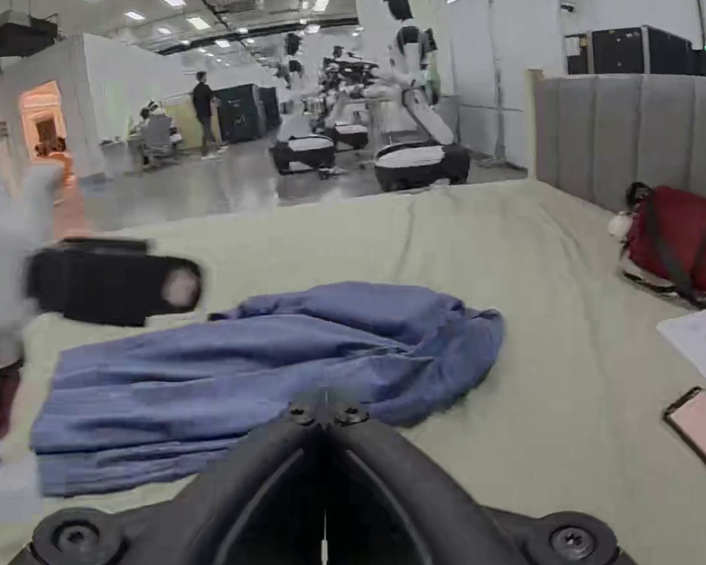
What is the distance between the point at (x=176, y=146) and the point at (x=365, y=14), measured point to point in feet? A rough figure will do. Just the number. 15
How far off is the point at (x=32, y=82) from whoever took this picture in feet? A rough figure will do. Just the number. 15
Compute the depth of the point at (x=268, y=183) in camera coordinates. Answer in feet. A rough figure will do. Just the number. 12
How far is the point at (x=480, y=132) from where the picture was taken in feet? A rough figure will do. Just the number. 11
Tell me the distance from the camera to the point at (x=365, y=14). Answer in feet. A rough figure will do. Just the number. 16
